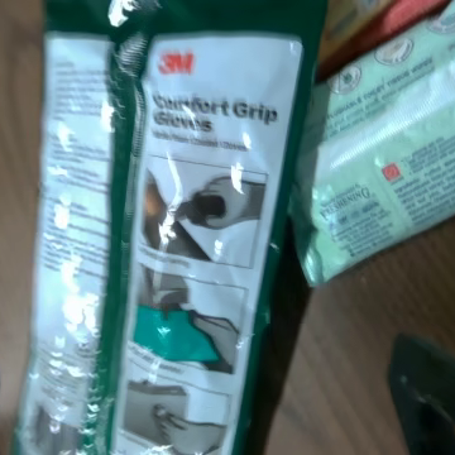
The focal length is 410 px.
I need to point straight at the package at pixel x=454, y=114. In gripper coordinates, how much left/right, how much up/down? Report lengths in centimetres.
9.4 right and 4.8 up
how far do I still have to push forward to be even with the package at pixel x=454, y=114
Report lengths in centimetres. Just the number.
7.4
